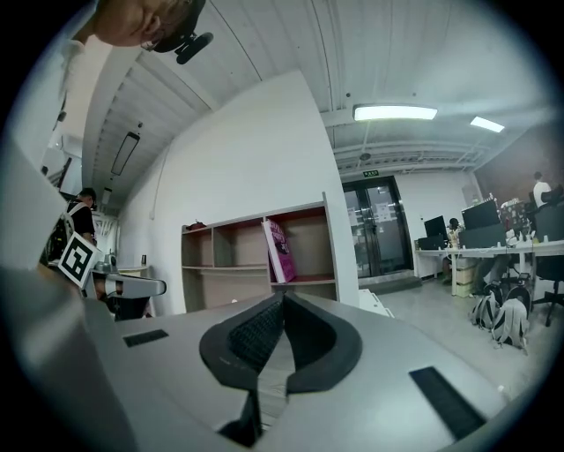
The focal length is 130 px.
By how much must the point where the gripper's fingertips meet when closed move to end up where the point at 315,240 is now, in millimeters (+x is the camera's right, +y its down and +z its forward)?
(146, 9, 493)

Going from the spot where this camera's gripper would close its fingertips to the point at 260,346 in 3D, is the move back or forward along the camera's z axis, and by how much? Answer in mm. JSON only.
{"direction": "back", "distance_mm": 33}

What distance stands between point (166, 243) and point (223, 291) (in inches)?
33.04

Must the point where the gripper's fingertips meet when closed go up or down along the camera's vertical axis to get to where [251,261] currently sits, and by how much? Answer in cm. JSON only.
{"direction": "down", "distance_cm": 13.2}

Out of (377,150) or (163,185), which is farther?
(377,150)

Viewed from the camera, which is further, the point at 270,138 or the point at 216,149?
the point at 216,149

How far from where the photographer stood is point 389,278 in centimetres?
260.6

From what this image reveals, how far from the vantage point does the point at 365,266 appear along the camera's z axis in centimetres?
299.8

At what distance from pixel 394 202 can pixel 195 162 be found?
4204mm

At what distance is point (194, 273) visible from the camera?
77.4 centimetres

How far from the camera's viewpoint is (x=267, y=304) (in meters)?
0.09

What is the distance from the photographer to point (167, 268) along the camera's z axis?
0.97m

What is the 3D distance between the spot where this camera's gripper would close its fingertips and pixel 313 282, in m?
0.40

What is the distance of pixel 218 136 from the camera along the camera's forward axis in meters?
1.00

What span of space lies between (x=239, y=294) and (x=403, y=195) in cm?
413.9

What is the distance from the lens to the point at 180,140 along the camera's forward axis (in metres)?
1.33

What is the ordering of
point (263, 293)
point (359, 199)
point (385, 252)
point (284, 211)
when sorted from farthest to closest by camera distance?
1. point (359, 199)
2. point (385, 252)
3. point (263, 293)
4. point (284, 211)

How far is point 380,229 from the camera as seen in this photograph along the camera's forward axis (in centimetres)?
299.0

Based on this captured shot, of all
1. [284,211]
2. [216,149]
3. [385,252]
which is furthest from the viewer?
[385,252]

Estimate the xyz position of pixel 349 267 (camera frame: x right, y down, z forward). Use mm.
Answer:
(282, 174, 536)

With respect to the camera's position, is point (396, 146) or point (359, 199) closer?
point (396, 146)

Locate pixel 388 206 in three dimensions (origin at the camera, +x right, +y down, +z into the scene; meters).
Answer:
(2.730, -0.555, 2.985)

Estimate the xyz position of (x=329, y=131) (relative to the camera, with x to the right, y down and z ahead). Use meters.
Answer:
(0.700, -1.518, 1.784)

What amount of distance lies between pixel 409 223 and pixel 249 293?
391.2cm

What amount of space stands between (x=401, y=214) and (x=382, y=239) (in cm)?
87.6

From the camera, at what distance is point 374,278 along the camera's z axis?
2.76 meters

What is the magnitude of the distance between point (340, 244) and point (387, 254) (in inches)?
130.90
